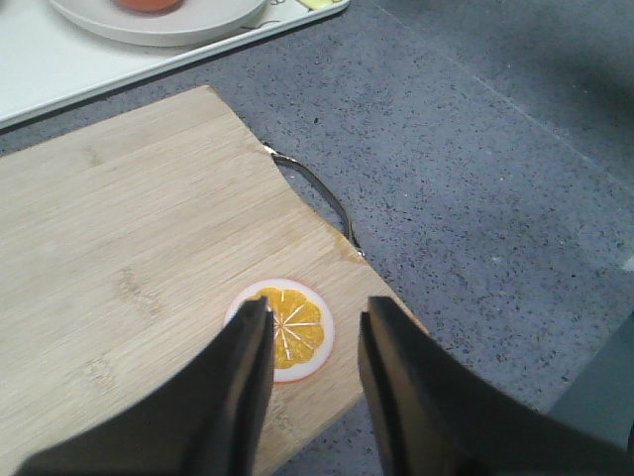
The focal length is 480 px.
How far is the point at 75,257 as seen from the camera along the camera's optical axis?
0.883 ft

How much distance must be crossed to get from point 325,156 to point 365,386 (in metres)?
0.25

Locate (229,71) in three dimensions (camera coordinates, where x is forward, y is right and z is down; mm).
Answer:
(398, -72, -118)

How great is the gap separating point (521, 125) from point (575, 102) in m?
0.07

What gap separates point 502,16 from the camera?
49.7 cm

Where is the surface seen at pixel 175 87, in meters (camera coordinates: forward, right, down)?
(0.380, -0.111, -0.100)

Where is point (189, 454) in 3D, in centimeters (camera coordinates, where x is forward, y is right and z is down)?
(6.0, -1.6, 2.9)

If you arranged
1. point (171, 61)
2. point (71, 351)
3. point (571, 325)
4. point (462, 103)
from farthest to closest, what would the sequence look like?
point (462, 103) > point (171, 61) > point (571, 325) > point (71, 351)

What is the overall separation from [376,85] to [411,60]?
5.2 centimetres

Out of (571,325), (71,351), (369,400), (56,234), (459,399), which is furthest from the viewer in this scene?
(571,325)

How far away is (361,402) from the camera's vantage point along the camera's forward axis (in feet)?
0.84

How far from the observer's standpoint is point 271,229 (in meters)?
0.29

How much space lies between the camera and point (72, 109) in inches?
13.92

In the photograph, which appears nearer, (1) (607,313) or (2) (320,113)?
(1) (607,313)

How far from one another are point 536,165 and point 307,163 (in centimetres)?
17.8

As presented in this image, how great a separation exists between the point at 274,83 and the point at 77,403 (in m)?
0.27

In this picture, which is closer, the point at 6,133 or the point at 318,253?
the point at 318,253

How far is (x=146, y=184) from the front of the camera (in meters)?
0.30

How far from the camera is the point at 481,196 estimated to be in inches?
13.84

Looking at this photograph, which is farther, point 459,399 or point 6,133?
point 6,133

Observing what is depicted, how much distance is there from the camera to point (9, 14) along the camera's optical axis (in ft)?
1.31

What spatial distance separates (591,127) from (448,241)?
191 mm

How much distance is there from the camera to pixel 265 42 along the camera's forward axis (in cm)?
42.7
